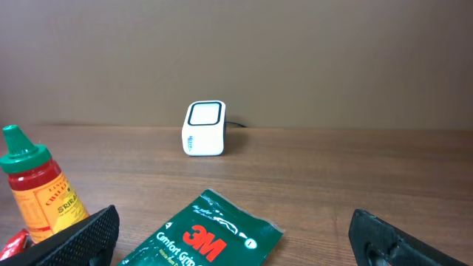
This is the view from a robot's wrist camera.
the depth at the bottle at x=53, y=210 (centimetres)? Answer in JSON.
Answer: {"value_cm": 25.8}
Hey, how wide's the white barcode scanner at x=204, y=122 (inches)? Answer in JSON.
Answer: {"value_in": 3.6}
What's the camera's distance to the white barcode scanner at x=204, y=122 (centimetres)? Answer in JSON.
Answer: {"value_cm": 52.4}
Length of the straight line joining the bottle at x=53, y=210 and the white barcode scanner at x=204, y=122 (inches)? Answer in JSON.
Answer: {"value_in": 12.4}
